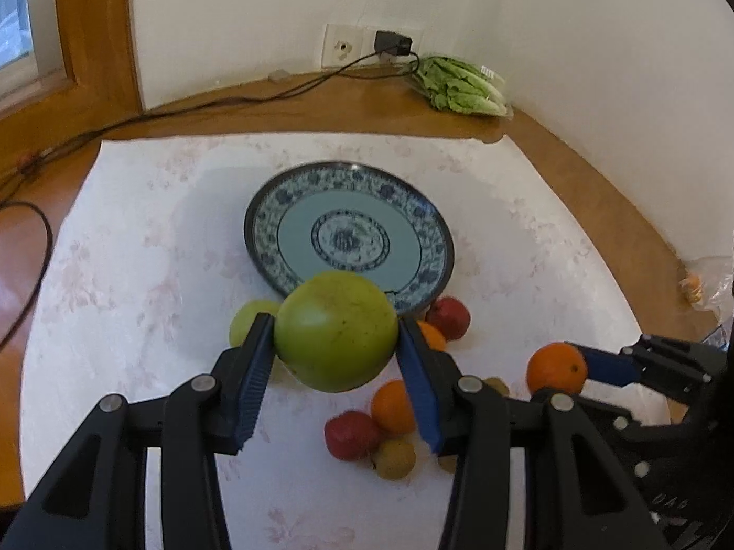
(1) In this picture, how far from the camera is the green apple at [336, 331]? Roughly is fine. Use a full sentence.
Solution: Measured from the camera, the green apple at [336, 331] is 10 centimeters away.
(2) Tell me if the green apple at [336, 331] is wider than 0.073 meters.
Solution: no
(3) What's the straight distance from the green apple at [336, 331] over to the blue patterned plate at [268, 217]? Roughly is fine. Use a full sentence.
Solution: Measured point to point, the green apple at [336, 331] and the blue patterned plate at [268, 217] are 18 centimeters apart.
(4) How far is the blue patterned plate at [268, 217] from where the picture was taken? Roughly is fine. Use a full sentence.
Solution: From where the picture was taken, the blue patterned plate at [268, 217] is about 27 centimeters away.
